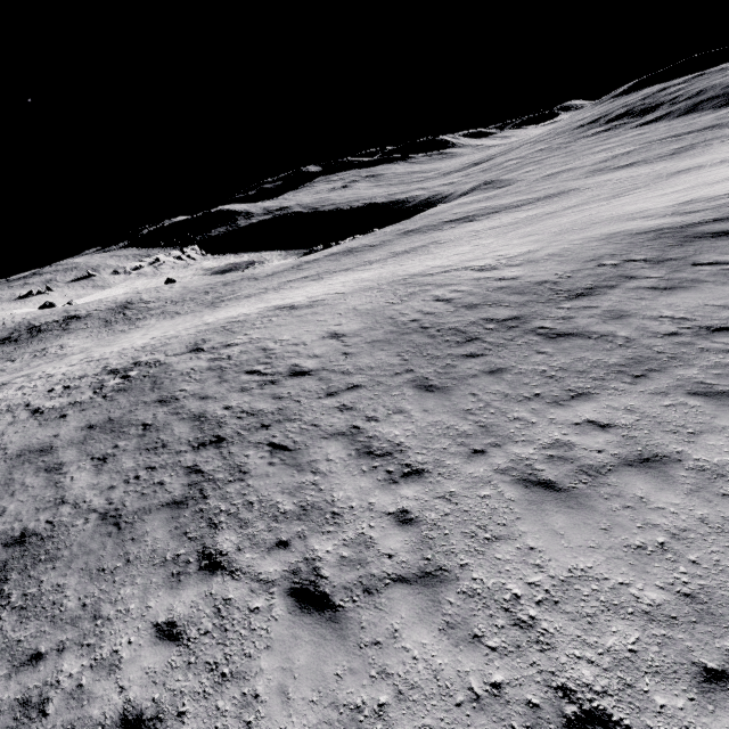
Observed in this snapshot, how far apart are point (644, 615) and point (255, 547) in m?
5.80

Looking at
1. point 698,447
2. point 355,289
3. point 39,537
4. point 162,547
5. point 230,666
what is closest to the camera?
point 230,666

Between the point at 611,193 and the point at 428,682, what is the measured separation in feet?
148

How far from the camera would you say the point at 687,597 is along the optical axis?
4266 mm

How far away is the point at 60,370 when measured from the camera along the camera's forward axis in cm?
2297

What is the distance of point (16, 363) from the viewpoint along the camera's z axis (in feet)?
143

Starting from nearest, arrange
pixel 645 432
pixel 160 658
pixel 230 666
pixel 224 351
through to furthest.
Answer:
1. pixel 230 666
2. pixel 160 658
3. pixel 645 432
4. pixel 224 351

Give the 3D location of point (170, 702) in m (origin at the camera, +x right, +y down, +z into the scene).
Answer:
(-2.54, 4.42, 4.77)

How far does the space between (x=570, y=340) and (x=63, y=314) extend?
80753 mm

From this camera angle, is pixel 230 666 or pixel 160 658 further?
pixel 160 658

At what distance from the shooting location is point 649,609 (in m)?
4.25

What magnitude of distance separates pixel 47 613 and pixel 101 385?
500 inches

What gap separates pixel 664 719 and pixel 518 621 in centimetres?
142

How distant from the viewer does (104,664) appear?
5.47 metres

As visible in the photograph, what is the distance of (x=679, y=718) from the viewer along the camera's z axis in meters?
3.45

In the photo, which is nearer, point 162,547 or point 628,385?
point 162,547

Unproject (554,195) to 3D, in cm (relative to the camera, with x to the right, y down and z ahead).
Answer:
(2502, -2232, 4809)

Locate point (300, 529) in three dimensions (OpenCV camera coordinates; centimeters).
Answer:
(-120, 306, 678)

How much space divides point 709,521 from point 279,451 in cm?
790

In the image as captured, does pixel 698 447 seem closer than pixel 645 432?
Yes

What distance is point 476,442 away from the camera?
7.57m

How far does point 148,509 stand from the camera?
27.4 feet

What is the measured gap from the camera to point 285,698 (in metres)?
4.46
